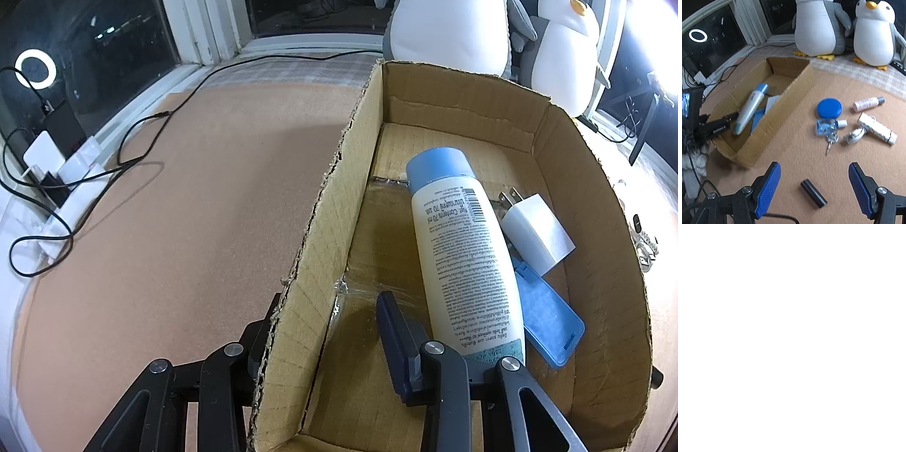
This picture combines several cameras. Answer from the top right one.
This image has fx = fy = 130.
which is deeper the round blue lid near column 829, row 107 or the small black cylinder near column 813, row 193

The round blue lid is the farther one.

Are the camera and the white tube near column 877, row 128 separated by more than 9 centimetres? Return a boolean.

True

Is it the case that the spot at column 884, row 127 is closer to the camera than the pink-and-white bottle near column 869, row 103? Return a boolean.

True

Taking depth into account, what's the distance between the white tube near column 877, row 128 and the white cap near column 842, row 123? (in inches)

Straight line: 2.6 inches.

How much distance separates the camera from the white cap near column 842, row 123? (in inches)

Around 8.8 inches.

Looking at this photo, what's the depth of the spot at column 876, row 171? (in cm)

Around 16.3 centimetres.

